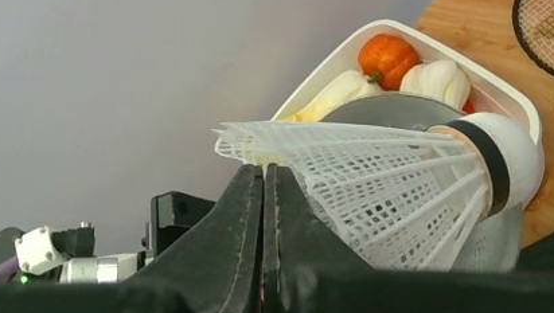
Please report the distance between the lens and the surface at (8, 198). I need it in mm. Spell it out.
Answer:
seven hundred twenty-three millimetres
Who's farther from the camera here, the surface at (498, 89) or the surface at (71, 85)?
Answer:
the surface at (71, 85)
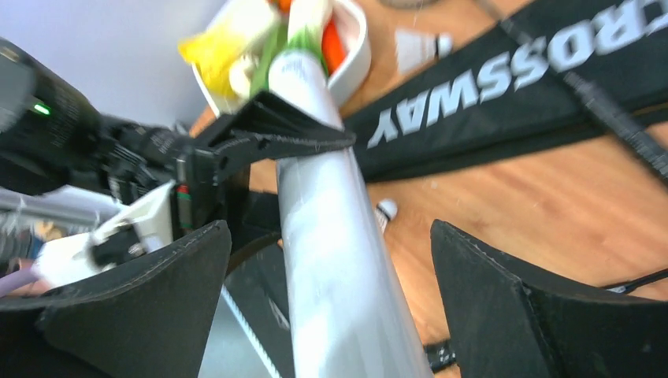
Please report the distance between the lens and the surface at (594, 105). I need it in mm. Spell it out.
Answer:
three hundred forty-four millimetres
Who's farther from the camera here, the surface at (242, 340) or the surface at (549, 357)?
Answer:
the surface at (242, 340)
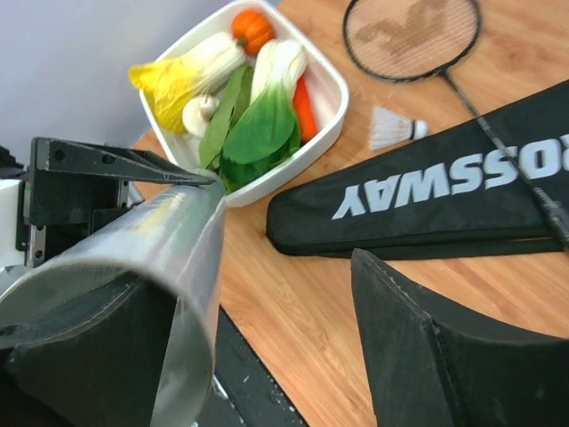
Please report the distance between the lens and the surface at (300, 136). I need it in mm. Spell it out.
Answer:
five hundred fifty-eight millimetres
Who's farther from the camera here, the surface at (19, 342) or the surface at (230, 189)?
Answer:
the surface at (230, 189)
